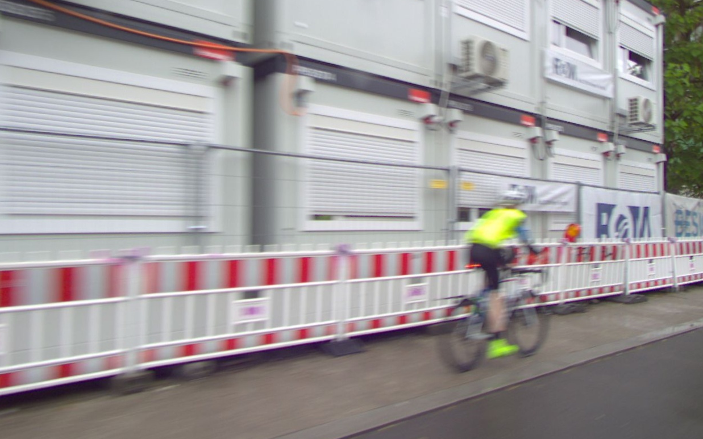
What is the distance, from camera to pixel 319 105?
6.02m

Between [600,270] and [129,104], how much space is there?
794cm

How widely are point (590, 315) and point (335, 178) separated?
549 cm

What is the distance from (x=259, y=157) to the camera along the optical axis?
19.8ft

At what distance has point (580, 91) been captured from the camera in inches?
382

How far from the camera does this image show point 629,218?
10658 mm

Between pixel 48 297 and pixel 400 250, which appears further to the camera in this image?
pixel 400 250

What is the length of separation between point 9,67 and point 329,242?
329 cm

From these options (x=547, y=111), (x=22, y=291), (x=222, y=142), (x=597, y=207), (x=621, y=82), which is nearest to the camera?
(x=22, y=291)

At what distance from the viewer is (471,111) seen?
7.73m

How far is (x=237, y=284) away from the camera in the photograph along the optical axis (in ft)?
16.7

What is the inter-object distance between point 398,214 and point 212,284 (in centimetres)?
272

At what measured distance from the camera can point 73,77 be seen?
4431 millimetres

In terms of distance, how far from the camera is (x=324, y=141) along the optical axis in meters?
6.08

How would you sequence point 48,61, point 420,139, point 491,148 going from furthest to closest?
point 491,148
point 420,139
point 48,61

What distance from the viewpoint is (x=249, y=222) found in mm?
6169

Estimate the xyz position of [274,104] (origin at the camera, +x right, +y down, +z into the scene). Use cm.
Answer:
(-79, -114, 578)

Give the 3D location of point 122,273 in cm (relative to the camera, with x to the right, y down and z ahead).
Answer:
(-181, 41, 443)

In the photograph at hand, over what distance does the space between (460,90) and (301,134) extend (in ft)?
8.83

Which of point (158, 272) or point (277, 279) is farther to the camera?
point (277, 279)

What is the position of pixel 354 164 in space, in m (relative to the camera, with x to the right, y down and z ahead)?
(0.04, -0.60, 6.35)

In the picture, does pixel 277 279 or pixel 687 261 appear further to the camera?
pixel 687 261

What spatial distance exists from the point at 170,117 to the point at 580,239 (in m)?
6.87
